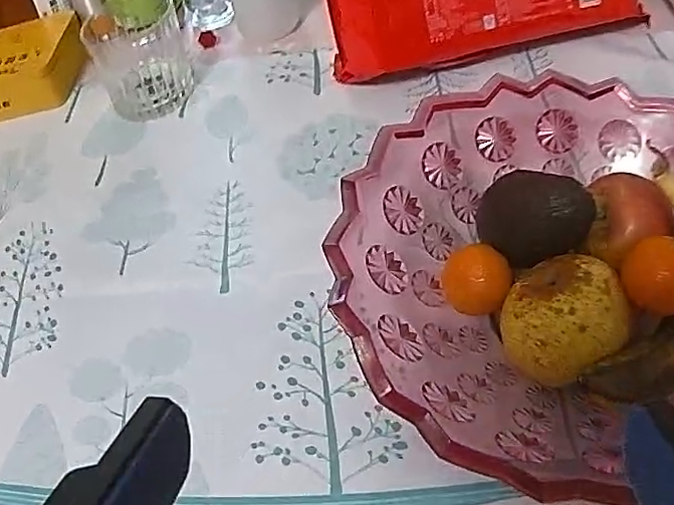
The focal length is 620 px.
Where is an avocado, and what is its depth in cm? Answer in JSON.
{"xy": [533, 216], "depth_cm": 32.7}
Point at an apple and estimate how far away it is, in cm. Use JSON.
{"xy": [634, 211], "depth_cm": 33.2}
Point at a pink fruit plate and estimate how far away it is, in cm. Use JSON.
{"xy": [433, 365], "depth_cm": 31.0}
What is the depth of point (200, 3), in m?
0.548
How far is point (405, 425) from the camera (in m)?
0.327
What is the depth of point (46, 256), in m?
0.406
